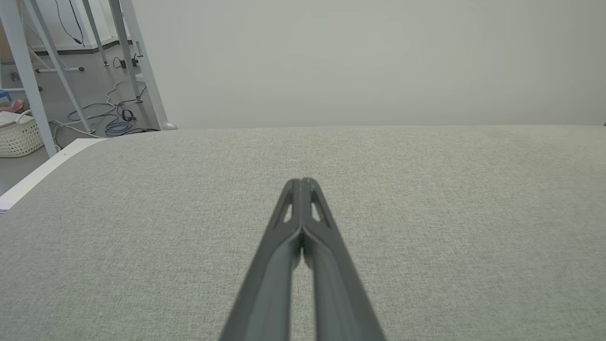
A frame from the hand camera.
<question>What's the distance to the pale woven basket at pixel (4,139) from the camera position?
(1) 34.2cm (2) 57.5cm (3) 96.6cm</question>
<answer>3</answer>
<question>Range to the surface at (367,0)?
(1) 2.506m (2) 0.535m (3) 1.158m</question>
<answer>2</answer>
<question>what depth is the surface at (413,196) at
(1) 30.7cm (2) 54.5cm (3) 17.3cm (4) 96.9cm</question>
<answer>1</answer>
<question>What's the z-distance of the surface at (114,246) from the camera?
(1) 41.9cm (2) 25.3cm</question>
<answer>2</answer>
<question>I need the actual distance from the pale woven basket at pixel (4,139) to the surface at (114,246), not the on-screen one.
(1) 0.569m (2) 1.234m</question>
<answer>2</answer>
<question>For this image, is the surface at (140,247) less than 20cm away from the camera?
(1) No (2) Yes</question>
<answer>1</answer>
